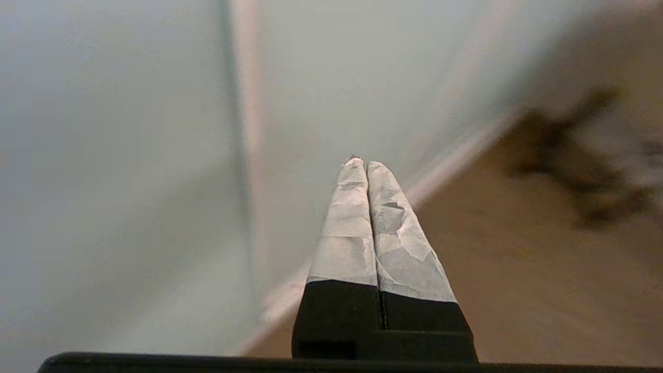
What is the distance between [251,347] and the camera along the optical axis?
2.647 ft

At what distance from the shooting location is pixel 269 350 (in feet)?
2.759
